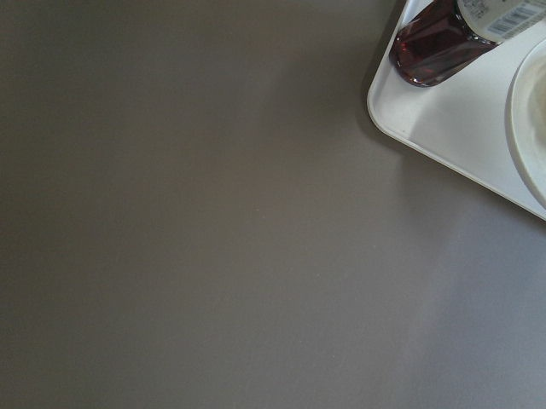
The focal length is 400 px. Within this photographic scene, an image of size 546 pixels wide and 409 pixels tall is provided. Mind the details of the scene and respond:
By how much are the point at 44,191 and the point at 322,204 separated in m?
0.234

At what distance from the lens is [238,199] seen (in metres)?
0.350

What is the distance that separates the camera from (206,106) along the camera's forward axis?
0.350 meters

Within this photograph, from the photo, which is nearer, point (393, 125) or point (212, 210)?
point (212, 210)

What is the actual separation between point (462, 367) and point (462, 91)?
10.92 inches

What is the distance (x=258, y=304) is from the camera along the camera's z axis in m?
0.347

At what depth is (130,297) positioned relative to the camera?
12.77 inches

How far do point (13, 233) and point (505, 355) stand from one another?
46.4 cm

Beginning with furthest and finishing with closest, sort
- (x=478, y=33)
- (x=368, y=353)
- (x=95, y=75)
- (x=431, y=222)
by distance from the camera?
(x=431, y=222), (x=368, y=353), (x=95, y=75), (x=478, y=33)

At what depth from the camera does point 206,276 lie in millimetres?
339

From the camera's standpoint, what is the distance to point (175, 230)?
33.6cm

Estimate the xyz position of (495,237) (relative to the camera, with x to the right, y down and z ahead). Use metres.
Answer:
(0.227, 0.031, 0.405)

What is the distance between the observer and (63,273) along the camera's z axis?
0.315 m

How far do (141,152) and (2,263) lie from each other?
5.36 inches

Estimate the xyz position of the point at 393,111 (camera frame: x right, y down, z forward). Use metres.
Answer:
(0.118, -0.094, 0.389)

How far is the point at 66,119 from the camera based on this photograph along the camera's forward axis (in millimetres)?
324

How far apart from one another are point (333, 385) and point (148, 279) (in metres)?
0.189

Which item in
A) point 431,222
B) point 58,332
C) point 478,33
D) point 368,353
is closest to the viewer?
point 478,33

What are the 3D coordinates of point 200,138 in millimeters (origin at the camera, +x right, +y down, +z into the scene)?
(-64, -60, 347)

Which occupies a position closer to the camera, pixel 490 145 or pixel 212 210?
pixel 212 210

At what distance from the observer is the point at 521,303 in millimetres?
407

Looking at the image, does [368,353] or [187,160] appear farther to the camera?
[368,353]

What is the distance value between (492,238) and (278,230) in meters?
0.225
